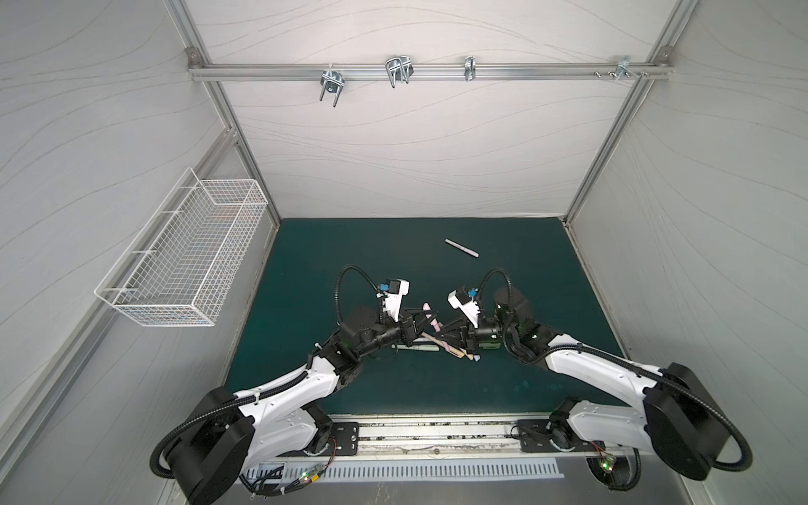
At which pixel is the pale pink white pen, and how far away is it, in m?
(463, 247), 1.150 m
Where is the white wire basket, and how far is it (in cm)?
(185, 256), 71.3 cm
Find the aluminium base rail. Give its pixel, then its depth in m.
(393, 439), 0.763 m
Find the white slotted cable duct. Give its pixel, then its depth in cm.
(459, 469), 71.9 cm
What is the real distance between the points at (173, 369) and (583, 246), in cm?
135.7
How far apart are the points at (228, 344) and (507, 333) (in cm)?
82.4
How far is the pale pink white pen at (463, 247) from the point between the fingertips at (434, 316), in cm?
46.1
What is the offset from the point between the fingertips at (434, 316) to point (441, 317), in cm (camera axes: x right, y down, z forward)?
1.6, 0.1, -0.6
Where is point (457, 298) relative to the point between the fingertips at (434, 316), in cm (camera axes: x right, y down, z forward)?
4.8, -5.1, -4.3
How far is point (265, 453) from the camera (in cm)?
52.4
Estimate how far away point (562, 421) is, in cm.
65.8
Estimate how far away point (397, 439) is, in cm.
76.3
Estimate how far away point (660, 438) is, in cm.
44.6
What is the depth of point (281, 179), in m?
1.128
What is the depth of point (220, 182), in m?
0.774
